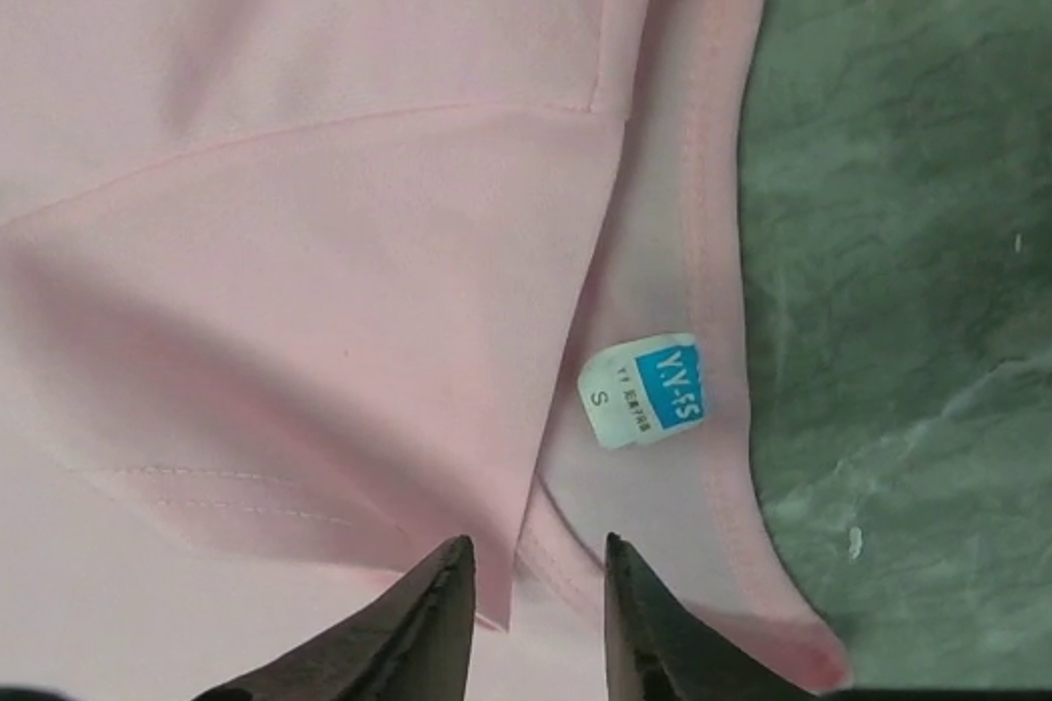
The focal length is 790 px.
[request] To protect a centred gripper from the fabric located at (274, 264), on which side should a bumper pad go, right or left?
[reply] left
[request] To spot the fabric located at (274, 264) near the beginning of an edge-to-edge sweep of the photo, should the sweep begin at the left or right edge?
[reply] left
